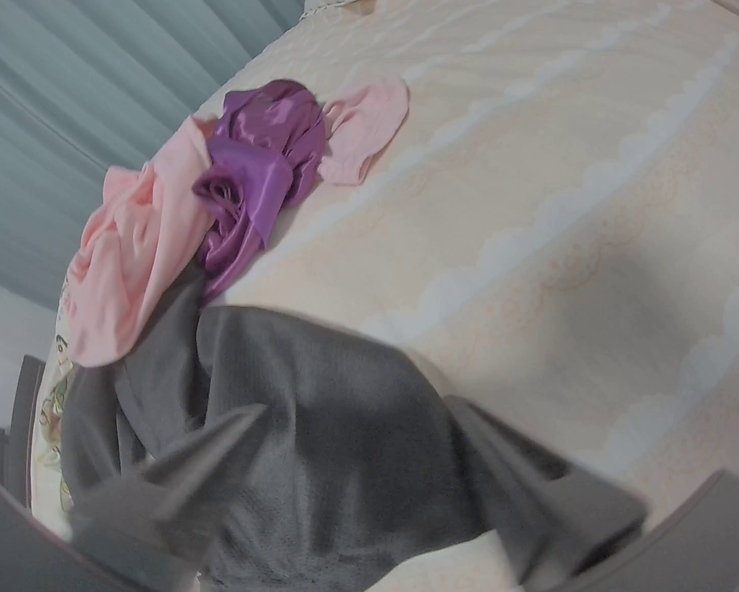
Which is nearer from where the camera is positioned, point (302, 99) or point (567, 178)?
point (567, 178)

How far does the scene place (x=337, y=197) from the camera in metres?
0.146

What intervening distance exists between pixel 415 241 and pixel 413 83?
0.141 meters

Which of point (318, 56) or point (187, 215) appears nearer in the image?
point (187, 215)

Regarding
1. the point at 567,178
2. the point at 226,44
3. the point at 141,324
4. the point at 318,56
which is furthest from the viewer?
the point at 226,44

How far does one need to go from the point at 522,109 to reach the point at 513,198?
0.064 meters

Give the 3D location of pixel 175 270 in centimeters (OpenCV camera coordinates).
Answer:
(-11.5, -1.3, 13.4)

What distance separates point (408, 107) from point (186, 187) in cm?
15.6

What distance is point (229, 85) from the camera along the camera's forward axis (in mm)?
610

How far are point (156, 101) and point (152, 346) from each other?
1524mm

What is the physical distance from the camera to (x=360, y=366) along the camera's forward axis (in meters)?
0.115

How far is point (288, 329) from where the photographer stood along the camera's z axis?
13.4cm

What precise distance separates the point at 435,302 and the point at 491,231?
0.120ft

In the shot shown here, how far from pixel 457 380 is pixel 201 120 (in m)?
0.250

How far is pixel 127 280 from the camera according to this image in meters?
0.121

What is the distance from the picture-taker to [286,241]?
15.0cm

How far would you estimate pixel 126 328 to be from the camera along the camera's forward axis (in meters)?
0.121

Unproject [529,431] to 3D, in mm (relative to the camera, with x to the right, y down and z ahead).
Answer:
(49, 42, 72)

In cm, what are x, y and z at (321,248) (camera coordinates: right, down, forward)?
(-2.5, -2.4, 13.6)

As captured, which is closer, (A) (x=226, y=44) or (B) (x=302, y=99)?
(B) (x=302, y=99)

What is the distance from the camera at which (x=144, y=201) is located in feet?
0.477

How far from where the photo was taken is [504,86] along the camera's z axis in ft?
0.407

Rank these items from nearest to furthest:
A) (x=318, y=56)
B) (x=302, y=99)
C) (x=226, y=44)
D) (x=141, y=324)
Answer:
(x=141, y=324) → (x=302, y=99) → (x=318, y=56) → (x=226, y=44)
